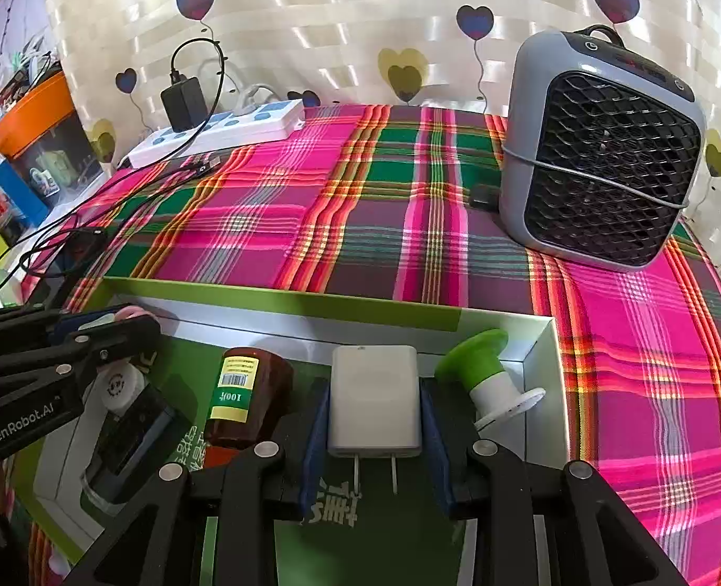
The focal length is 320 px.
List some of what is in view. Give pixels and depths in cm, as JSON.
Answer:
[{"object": "brown bottle", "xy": [248, 398], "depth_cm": 10.4}, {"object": "white plug", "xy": [375, 400], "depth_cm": 10.6}]

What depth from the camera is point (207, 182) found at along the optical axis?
0.268 meters

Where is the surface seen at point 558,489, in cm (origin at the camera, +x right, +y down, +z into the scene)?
(4.9, 4.8, 5.8)

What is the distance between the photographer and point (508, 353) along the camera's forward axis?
126 millimetres

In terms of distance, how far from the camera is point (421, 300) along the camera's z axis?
164mm

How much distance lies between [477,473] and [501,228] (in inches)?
6.21

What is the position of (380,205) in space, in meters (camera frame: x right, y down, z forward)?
(0.014, -0.060, 0.217)

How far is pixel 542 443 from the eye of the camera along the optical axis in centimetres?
9.5

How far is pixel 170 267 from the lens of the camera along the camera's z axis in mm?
199

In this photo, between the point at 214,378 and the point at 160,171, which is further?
the point at 160,171

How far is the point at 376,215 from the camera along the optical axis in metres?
0.209

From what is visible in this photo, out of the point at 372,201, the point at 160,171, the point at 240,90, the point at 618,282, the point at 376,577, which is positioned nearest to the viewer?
the point at 376,577

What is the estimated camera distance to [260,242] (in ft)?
0.668

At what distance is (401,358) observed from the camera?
11.5 cm

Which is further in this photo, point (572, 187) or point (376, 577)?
point (572, 187)

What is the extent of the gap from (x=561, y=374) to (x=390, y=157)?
0.750 feet

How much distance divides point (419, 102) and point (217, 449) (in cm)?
40.6

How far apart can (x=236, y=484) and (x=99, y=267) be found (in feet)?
0.862
